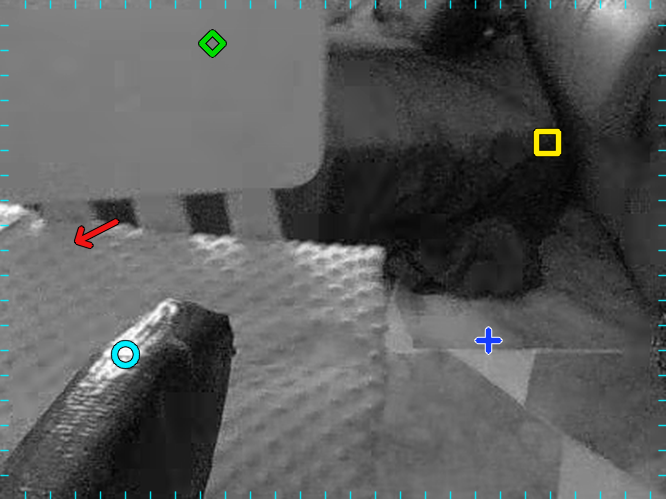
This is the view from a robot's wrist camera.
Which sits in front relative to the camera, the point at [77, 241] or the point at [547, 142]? The point at [77, 241].
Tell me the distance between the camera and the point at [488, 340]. The depth is 101.5 cm.
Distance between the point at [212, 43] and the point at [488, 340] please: I get 65.6 cm.
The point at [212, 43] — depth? It's 55.6 cm away.
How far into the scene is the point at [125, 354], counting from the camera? The point at [125, 354] sits about 7.9 cm away.
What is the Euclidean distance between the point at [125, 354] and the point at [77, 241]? Roughly 60.1 cm.
